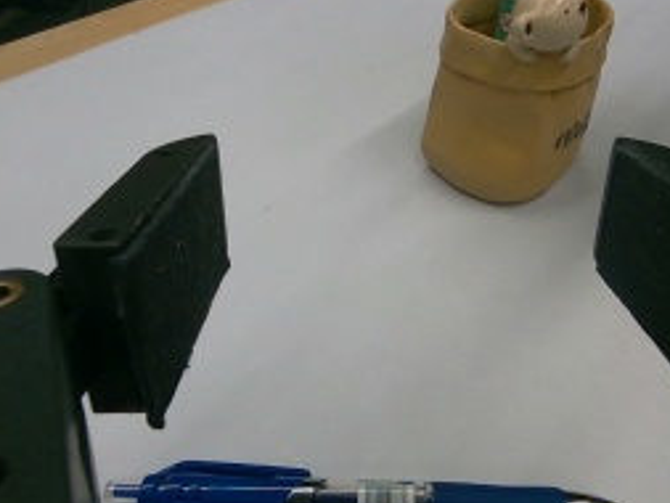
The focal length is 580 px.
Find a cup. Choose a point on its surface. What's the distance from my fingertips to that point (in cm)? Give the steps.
Where the fingertips would meet: pixel (423, 234), depth: about 11.2 cm
Cup: pixel (509, 112), depth: about 24.1 cm
Forward = object depth - fingertip depth = 24.1 - 11.2 = 12.9 cm
Right of the fingertips: about 4.9 cm
Down from the fingertips: about -4.3 cm
Straight-line distance = sqrt(forward^2 + right^2 + down^2) = sqrt(12.9^2 + 4.9^2 + (-4.3)^2) = 14.5 cm
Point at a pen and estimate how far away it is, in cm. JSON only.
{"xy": [199, 488], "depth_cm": 16.6}
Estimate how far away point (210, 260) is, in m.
0.10
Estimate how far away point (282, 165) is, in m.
0.30
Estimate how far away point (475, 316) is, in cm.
22.4
